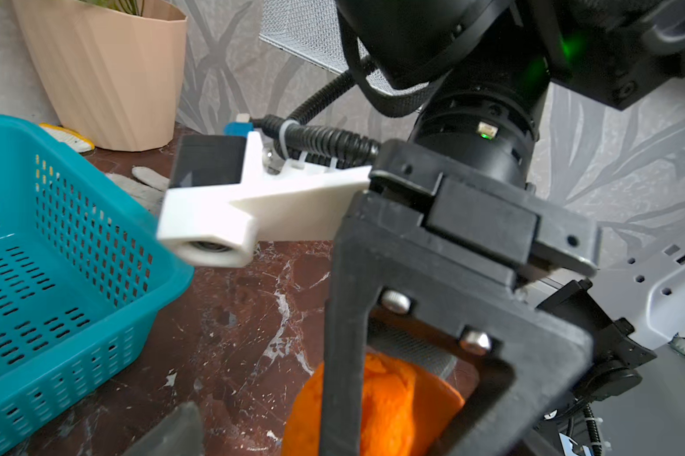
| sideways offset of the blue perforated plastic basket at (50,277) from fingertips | 11 inches left |
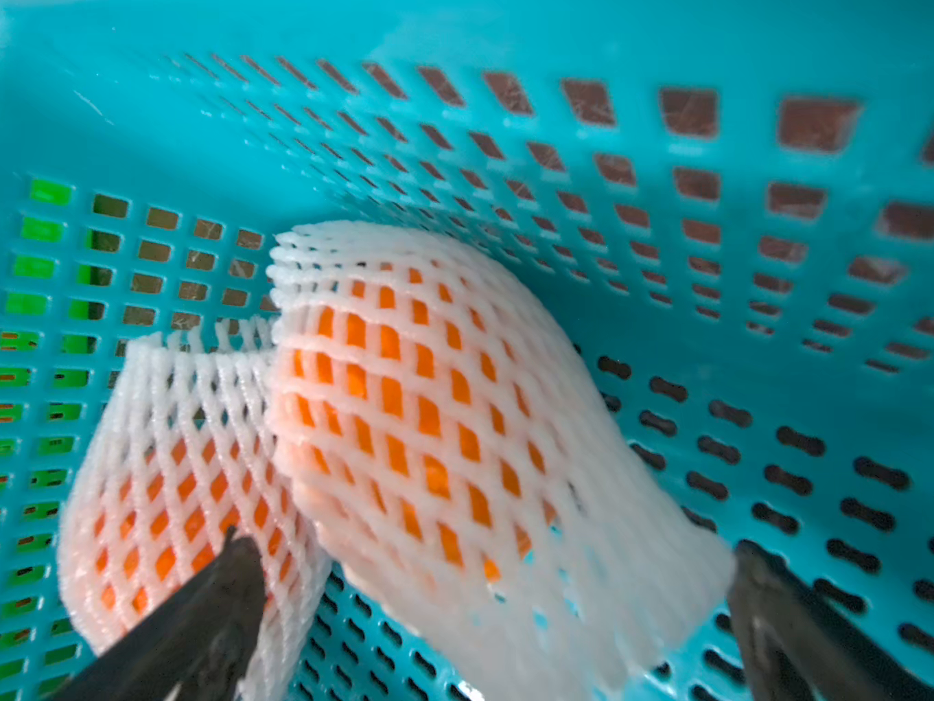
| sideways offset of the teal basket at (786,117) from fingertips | 1 inch right |
